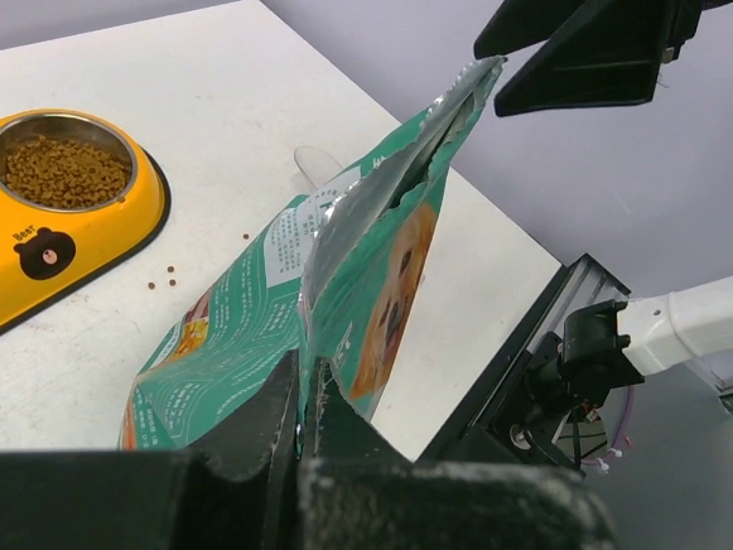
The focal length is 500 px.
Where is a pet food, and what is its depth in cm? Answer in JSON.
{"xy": [64, 175], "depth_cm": 49.6}
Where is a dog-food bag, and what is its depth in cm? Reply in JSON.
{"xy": [216, 358], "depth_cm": 27.3}
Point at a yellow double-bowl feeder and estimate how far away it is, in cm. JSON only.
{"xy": [33, 252], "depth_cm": 44.3}
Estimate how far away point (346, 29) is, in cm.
84.5
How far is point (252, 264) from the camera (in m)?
0.301
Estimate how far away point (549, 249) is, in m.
0.826
